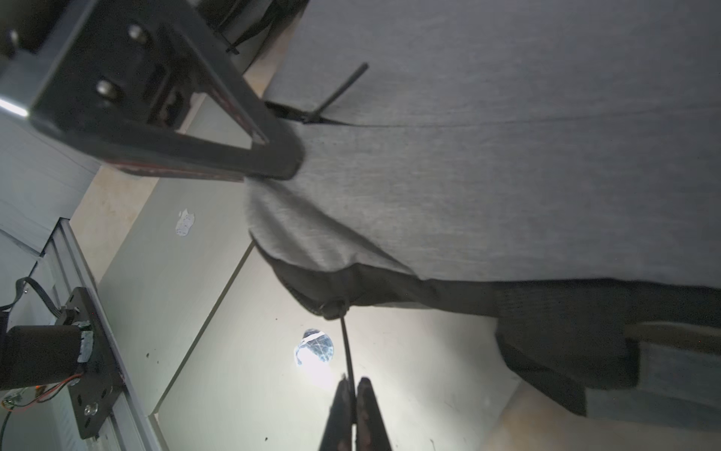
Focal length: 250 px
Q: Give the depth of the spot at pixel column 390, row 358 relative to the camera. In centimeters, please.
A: 15.6 centimeters
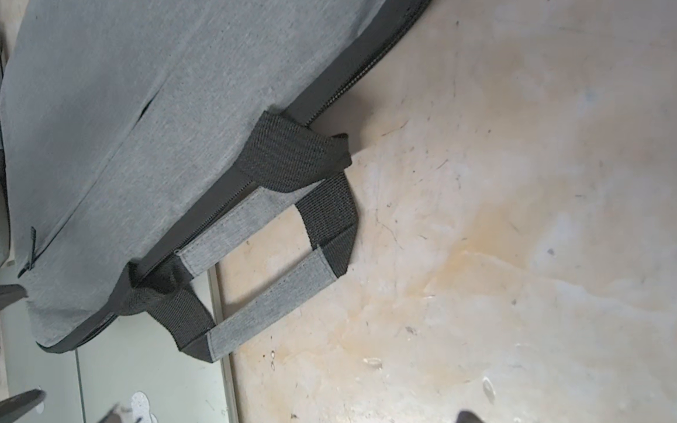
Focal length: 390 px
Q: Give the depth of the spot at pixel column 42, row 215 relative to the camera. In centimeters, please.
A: 31.4 centimeters
